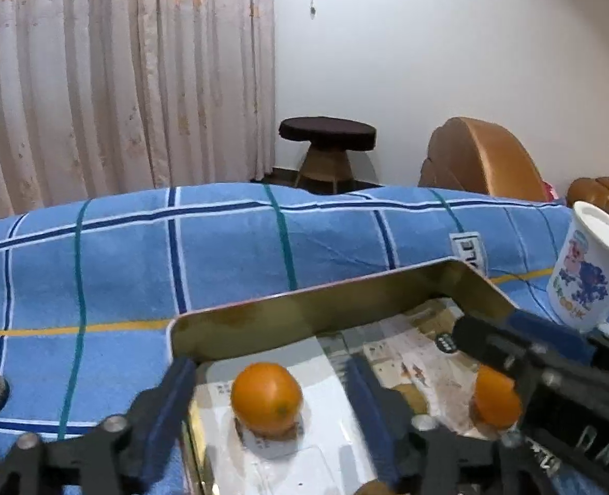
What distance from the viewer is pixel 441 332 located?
20.6cm

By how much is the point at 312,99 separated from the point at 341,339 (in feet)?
7.67

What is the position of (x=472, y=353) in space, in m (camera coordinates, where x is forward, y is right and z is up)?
(0.120, 0.075, -0.044)

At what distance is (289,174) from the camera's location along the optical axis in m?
2.46

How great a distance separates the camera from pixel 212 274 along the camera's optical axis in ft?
0.68

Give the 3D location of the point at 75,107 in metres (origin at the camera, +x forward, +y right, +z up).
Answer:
(0.808, -0.763, 0.515)

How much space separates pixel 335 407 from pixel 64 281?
20.7cm

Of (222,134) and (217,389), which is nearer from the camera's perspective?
(217,389)

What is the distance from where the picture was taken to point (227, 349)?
0.17 m

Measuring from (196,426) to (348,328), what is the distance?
11.4cm

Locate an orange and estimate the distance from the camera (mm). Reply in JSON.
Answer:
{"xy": [266, 404], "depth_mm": 125}

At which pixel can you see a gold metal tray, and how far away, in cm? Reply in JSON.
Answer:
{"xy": [330, 304], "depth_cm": 18.2}

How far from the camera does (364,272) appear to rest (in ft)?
0.74

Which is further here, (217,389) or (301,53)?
(301,53)

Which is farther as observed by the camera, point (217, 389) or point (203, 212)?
point (203, 212)

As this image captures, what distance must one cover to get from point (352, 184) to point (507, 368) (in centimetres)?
210.1

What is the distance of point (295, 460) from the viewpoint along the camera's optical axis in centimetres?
12.7

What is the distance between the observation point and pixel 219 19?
142.7 centimetres

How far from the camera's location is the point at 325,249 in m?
0.22
